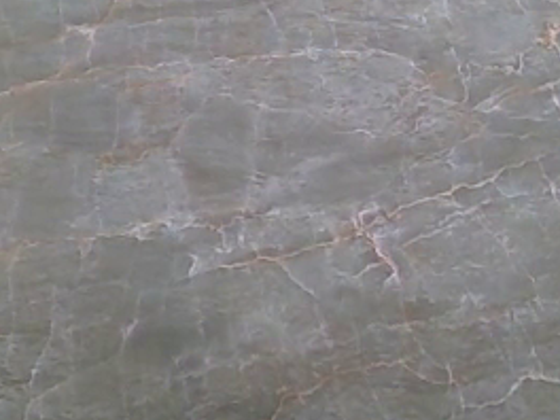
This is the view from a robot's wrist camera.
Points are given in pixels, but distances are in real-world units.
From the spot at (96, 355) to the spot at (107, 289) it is 1.7 cm.
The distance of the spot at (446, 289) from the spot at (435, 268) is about 0.6 cm.
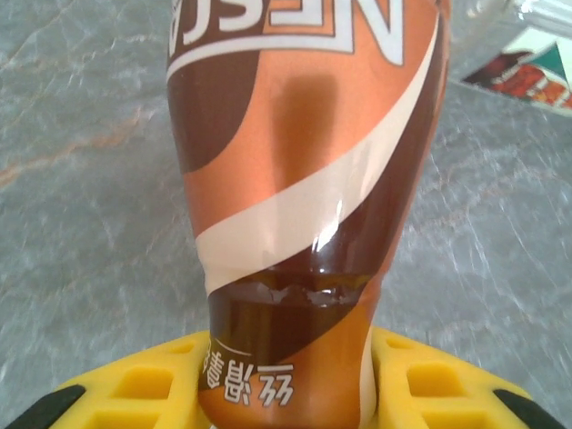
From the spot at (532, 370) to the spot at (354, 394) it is 15.7 cm.
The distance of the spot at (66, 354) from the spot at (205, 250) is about 11.0 cm.
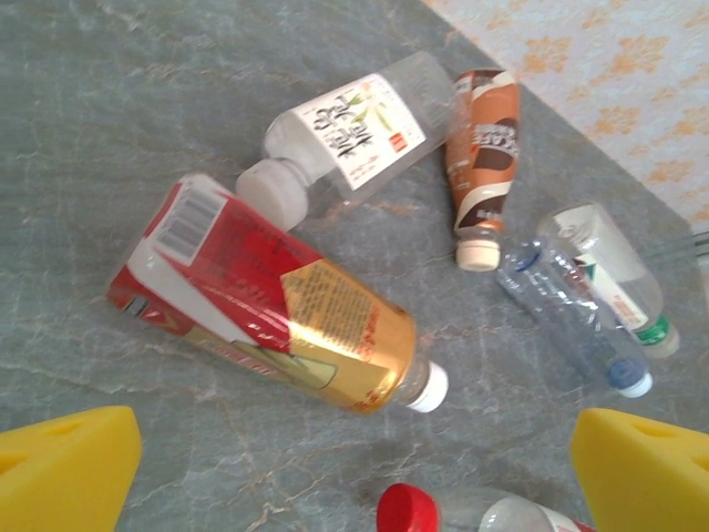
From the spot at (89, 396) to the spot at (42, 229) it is 8.0 cm.
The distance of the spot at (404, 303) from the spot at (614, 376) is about 22.2 cm.
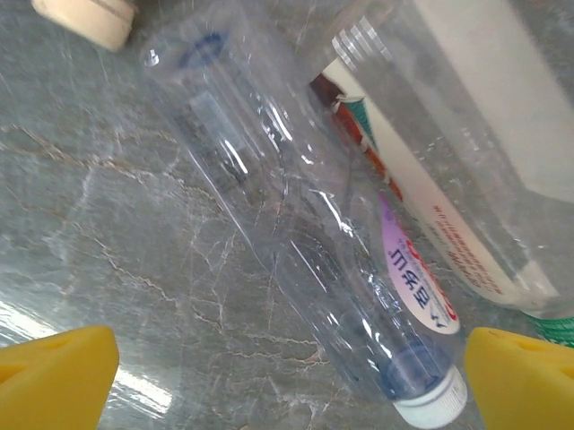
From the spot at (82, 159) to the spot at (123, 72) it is 4.3 cm.
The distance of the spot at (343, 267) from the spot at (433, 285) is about 3.7 cm.
